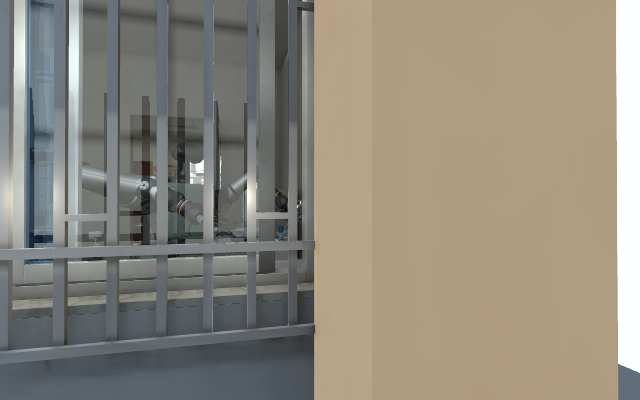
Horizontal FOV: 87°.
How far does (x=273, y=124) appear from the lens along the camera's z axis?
1.029 m

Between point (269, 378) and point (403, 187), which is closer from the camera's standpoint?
point (403, 187)

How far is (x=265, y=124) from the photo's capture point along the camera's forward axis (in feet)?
3.358

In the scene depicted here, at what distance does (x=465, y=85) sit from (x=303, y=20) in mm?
719

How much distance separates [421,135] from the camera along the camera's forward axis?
0.545 metres

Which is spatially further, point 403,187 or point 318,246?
point 318,246

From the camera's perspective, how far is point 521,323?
59.1 cm

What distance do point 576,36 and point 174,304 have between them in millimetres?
1047

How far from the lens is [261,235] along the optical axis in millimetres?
1019

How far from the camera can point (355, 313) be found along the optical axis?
59.5cm

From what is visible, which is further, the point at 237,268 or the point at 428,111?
the point at 237,268

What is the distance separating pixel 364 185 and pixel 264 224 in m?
0.533

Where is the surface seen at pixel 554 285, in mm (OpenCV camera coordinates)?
(420, 153, 609)

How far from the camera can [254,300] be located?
86.6 cm

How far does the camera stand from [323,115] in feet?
2.655

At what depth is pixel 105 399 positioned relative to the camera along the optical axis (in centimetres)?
83.2

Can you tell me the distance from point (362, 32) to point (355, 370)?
57.7 centimetres

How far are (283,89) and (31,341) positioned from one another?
11.651ft

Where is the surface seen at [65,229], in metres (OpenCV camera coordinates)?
(-0.575, 0.067, 0.768)

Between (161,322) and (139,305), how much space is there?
3.47 inches

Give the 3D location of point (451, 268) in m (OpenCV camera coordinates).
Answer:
(0.215, 0.112, 0.557)

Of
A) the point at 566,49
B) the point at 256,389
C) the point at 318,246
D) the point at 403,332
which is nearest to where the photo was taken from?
the point at 403,332

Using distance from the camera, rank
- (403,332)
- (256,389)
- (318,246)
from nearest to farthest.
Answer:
(403,332) < (318,246) < (256,389)
